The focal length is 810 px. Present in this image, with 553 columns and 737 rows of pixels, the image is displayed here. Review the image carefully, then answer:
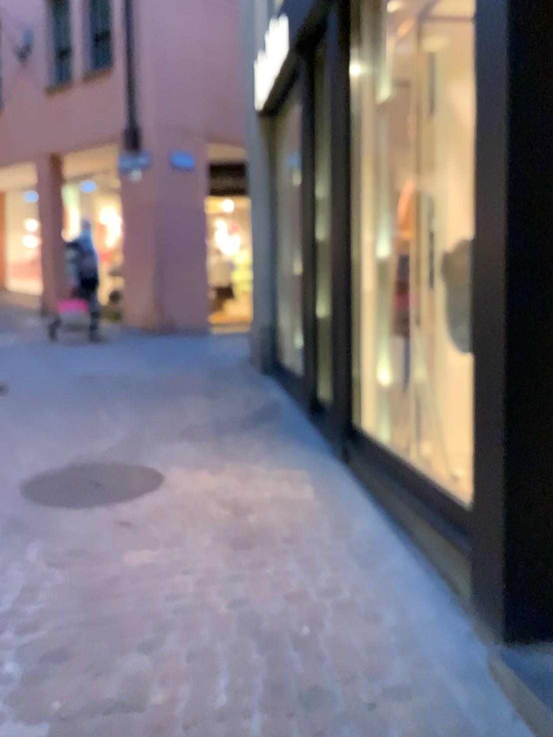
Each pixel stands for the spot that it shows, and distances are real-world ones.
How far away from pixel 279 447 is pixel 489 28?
3032 mm

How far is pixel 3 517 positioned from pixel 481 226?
259 cm

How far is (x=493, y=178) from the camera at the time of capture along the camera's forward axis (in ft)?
7.31

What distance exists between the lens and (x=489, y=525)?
2.34 m

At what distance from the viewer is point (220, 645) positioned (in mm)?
2515

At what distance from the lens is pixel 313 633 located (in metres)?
2.56

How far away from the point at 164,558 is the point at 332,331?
1845 mm

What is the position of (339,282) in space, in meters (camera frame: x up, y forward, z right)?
(0.48, 4.47, 0.35)

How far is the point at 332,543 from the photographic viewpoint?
3.31m

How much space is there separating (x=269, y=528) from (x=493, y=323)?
1619 mm

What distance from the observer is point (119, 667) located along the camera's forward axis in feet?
7.92

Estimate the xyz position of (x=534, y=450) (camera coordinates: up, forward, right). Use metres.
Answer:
(-0.23, 2.31, 0.73)

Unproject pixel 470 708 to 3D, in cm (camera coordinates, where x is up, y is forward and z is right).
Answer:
(-89, 214, 51)

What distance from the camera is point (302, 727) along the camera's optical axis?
2.10 m

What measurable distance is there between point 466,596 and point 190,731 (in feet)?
3.35

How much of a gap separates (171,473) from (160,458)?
13.5 inches

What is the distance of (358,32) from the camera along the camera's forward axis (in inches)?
162

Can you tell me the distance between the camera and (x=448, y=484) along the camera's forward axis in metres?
3.26
